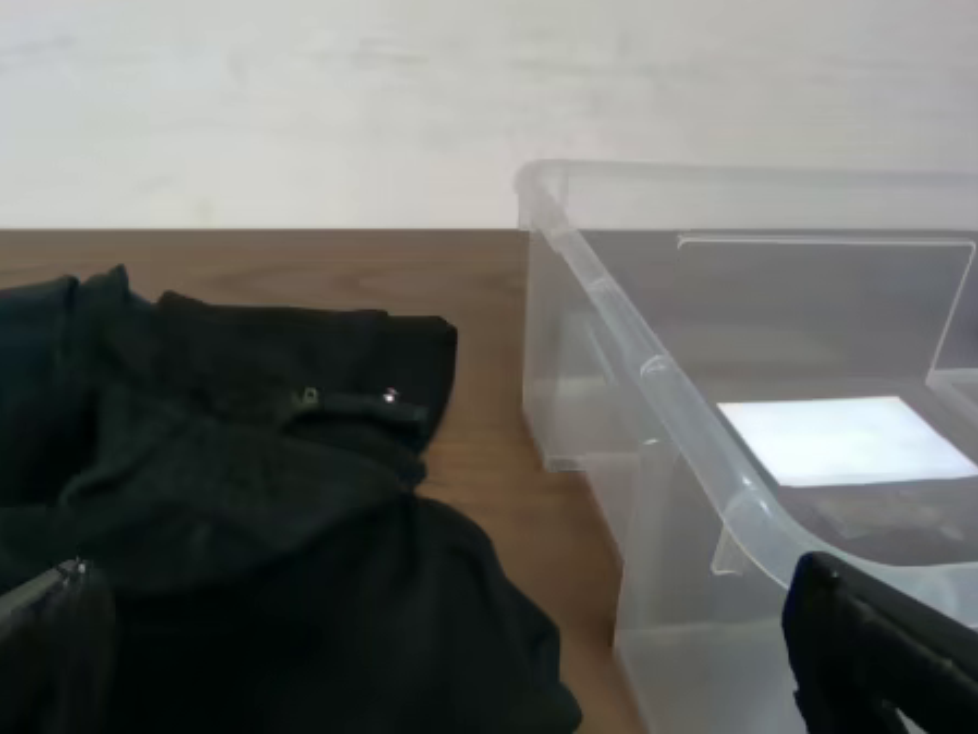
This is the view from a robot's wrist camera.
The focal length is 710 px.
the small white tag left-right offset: right 21 centimetres
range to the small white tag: 38 centimetres
